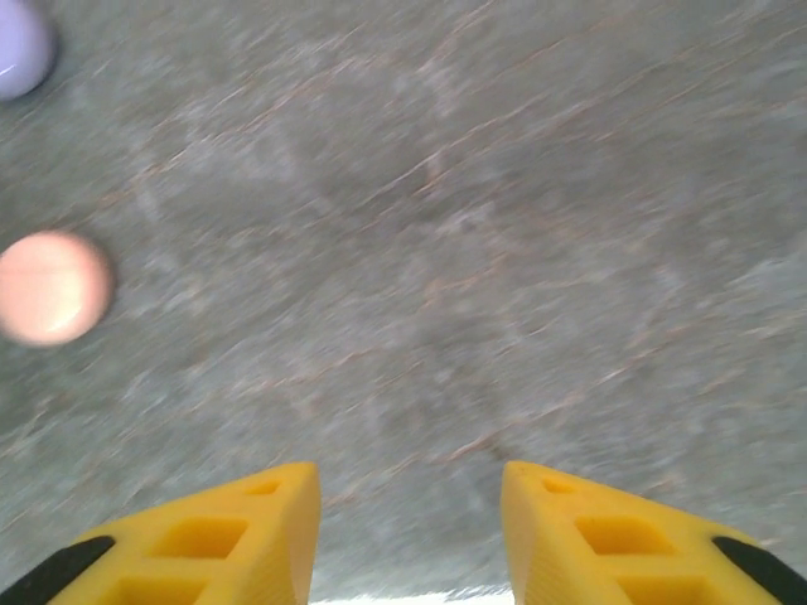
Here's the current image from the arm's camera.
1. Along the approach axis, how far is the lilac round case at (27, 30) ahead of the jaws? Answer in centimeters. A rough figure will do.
about 19 cm
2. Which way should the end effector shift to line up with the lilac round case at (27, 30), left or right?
left
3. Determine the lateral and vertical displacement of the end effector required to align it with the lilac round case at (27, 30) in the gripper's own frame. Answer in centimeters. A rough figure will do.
18 cm left and 8 cm up
